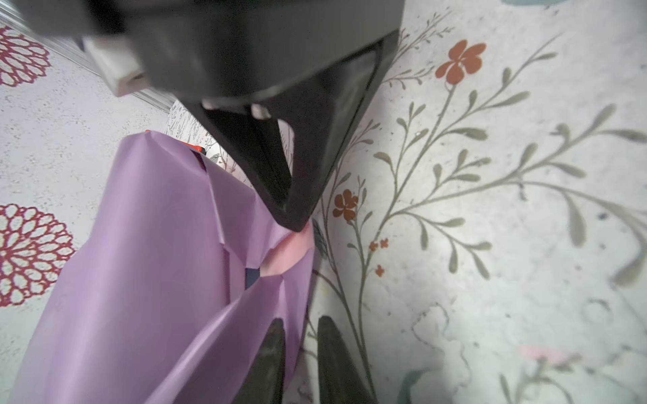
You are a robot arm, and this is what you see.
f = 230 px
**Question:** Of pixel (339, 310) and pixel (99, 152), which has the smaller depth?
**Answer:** pixel (339, 310)

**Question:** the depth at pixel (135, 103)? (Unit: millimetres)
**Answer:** 632 millimeters

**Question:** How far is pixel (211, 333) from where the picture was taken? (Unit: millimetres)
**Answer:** 101 millimeters

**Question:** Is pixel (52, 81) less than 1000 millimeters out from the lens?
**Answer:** yes

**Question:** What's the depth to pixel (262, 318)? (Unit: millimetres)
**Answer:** 111 millimeters

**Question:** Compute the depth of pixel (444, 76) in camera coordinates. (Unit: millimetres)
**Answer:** 94 millimeters

